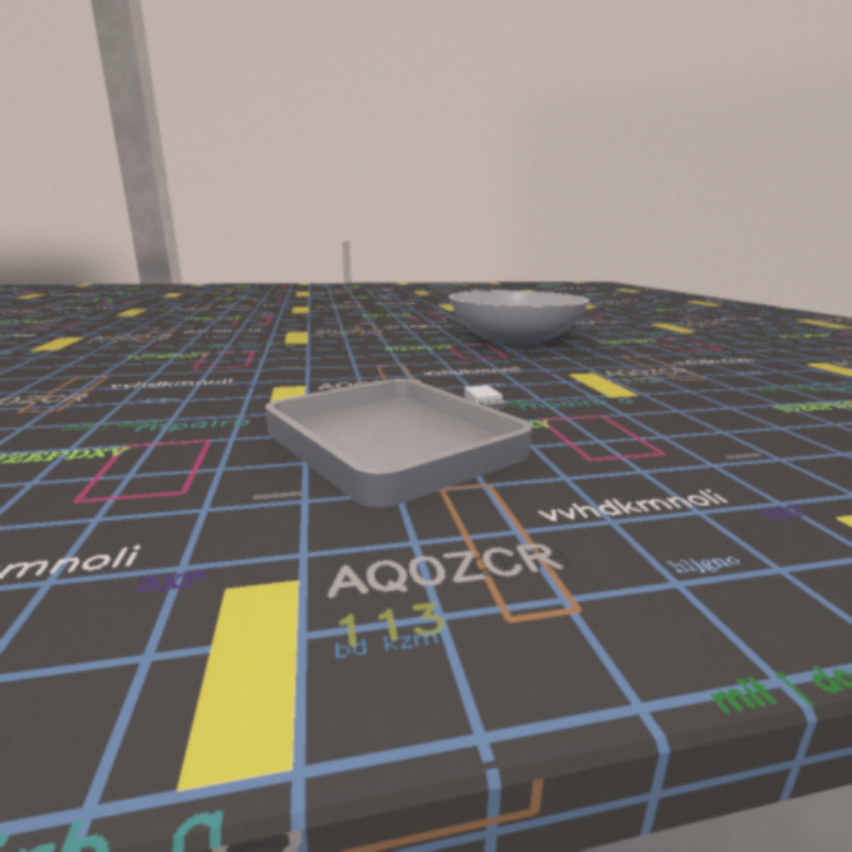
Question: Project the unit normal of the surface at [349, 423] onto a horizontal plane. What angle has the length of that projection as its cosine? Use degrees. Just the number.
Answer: 90

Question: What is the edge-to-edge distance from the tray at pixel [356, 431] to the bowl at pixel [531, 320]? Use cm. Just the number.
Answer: 17.9

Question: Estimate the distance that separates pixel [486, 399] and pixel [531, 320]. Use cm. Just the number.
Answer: 18.8

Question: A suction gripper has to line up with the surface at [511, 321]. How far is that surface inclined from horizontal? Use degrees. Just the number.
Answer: 58

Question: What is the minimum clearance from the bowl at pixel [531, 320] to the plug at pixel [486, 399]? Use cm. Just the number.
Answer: 15.6

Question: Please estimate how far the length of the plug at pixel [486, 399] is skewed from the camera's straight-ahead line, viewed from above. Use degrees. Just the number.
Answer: 19

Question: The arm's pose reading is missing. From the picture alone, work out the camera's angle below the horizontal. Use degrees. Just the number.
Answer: 20

